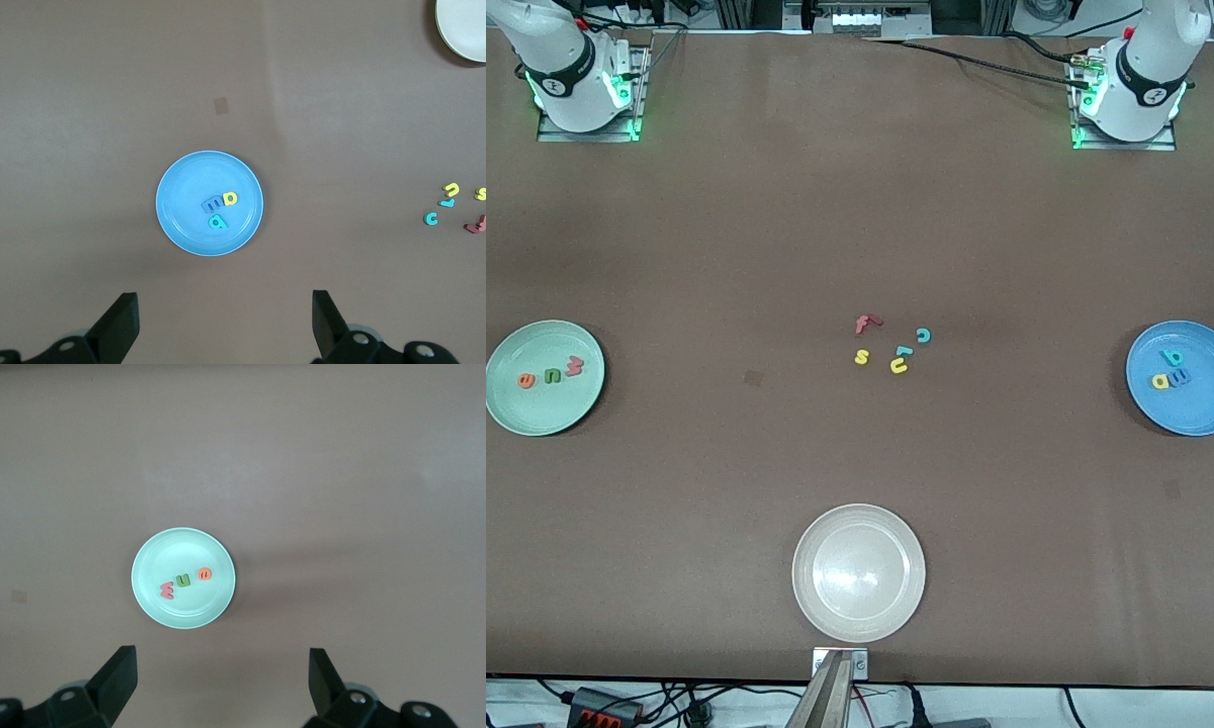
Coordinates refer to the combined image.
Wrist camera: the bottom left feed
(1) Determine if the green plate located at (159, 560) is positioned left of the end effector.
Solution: yes
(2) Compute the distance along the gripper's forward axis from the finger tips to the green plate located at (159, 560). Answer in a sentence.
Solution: The approach depth from the fingertips to the green plate located at (159, 560) is about 416 mm.
